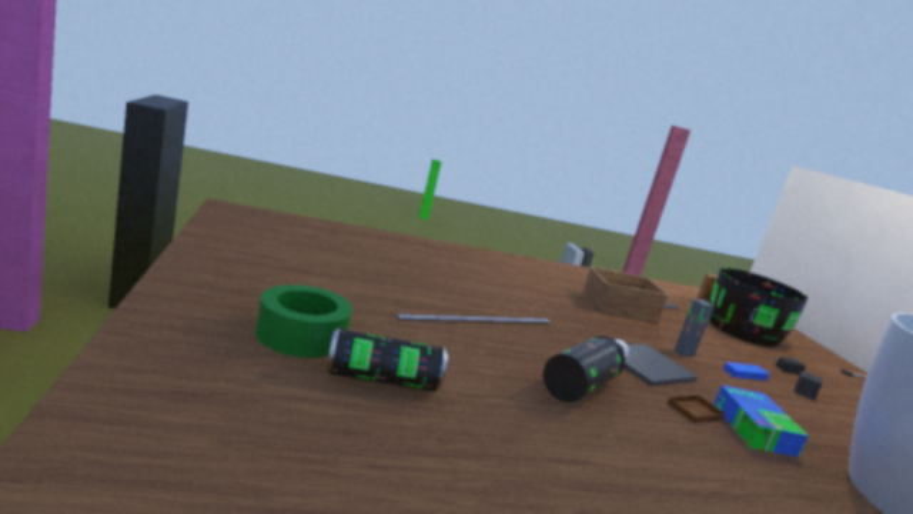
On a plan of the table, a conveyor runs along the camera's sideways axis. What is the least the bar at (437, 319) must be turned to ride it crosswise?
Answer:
59°
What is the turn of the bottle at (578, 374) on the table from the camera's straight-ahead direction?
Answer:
34°
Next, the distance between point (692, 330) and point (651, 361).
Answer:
12.6 centimetres
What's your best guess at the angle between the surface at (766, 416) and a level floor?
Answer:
0°
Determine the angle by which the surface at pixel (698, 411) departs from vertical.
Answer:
84°
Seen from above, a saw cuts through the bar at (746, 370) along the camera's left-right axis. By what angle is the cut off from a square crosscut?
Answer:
70°
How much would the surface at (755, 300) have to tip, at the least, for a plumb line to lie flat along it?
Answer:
2°
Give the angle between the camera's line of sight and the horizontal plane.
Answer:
16°
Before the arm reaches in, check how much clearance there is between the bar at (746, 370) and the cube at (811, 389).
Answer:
4.3 centimetres
